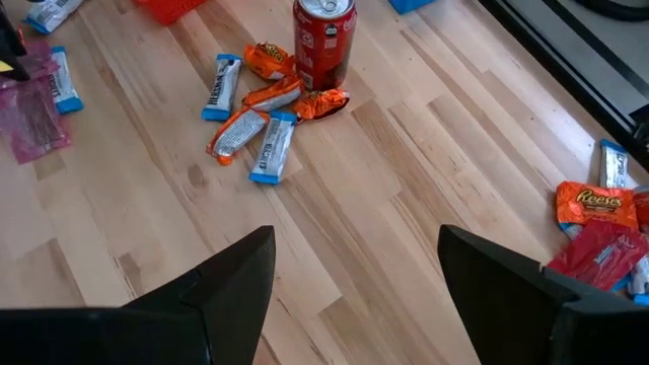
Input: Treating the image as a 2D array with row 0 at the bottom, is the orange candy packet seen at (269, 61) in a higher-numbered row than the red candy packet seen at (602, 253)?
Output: yes
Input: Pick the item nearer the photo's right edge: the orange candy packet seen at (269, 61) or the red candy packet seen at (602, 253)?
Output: the red candy packet
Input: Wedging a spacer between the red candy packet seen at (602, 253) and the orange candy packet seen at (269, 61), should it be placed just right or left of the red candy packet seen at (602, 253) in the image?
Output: left
